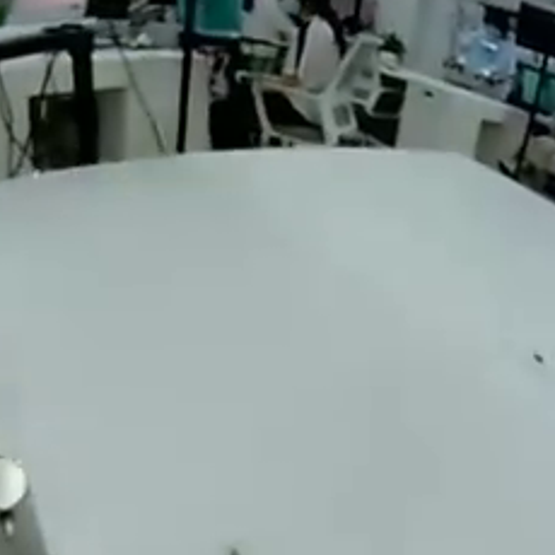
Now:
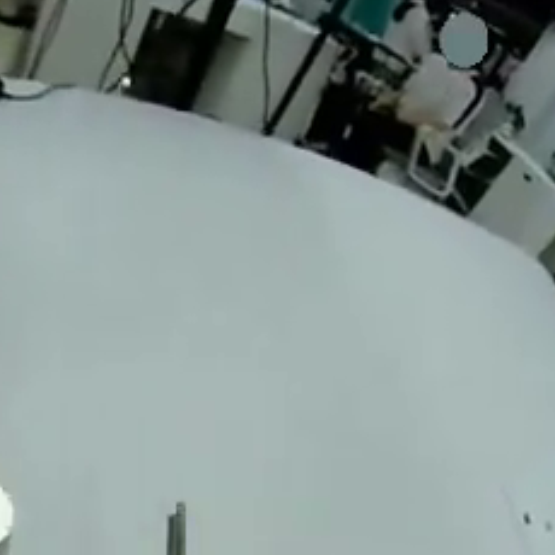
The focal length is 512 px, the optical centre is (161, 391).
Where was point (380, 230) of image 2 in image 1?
[298, 188]
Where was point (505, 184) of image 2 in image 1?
[411, 109]
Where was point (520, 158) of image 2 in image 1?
[414, 80]
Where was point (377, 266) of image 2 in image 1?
[307, 216]
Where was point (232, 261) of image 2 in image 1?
[172, 261]
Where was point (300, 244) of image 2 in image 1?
[229, 226]
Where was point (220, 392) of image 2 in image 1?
[200, 362]
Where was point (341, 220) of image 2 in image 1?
[259, 194]
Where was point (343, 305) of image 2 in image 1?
[287, 257]
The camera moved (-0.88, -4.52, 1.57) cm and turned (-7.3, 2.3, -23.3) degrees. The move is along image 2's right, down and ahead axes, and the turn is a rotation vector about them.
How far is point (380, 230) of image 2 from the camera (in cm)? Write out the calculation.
Same point in image 1: (298, 188)
Lens distortion: too large to triangulate
Depth ≈ 49.9 cm
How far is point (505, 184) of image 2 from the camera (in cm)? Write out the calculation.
Same point in image 1: (411, 109)
Lens distortion: too large to triangulate
Depth ≈ 260.9 cm
